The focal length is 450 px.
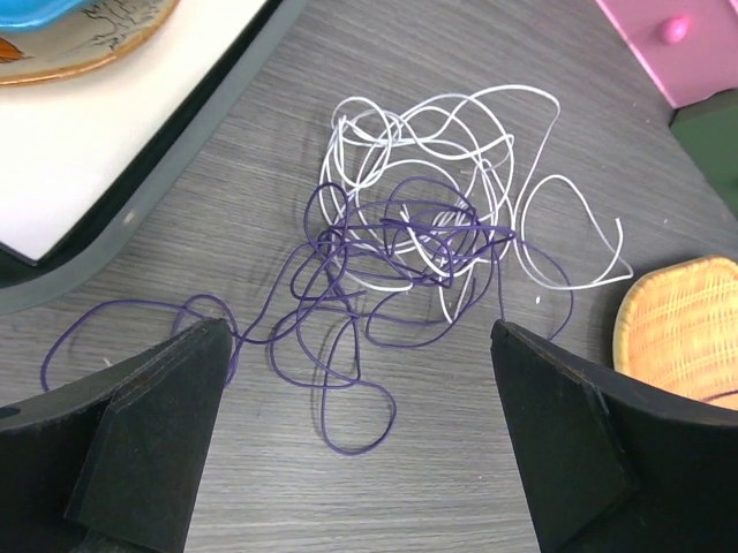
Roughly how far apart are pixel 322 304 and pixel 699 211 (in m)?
0.390

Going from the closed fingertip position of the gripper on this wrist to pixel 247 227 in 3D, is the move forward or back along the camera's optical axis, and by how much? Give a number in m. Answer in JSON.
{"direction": "forward", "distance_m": 0.097}

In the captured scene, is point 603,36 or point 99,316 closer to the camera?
point 99,316

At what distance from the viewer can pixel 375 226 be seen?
268 mm

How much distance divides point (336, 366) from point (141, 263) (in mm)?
120

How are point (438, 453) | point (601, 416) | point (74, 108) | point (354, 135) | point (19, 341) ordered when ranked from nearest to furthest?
1. point (601, 416)
2. point (74, 108)
3. point (19, 341)
4. point (354, 135)
5. point (438, 453)

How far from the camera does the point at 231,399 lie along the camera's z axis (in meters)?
0.242

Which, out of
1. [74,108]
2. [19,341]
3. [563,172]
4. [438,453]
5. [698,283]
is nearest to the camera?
[74,108]

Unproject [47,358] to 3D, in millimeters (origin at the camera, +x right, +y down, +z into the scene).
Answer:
(-139, 34, 193)

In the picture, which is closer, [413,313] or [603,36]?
[413,313]

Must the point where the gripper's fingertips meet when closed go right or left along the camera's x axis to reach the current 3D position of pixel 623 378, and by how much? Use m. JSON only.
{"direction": "right", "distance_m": 0.058}

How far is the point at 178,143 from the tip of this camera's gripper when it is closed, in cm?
10.2

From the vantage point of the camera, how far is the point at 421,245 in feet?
0.962

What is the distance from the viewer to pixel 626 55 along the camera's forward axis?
1.264 ft

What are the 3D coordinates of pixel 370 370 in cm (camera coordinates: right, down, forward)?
(0.0, 5.6, 27.8)

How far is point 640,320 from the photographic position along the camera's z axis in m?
0.367

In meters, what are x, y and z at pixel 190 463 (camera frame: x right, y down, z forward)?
(-0.047, 0.048, 0.117)

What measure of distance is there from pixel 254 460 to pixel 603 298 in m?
0.295

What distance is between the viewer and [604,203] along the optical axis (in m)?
0.371

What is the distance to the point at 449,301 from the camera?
304mm

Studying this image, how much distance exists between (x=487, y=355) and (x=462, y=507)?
0.343ft

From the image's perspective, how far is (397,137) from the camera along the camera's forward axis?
0.940 feet

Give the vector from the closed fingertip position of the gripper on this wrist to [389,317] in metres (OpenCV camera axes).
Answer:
(0.015, 0.006, 0.134)

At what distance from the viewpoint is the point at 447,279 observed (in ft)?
0.982

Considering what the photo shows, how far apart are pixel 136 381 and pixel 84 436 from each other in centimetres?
2.0

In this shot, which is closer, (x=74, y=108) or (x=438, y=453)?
(x=74, y=108)

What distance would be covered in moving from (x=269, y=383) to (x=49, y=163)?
14.6cm
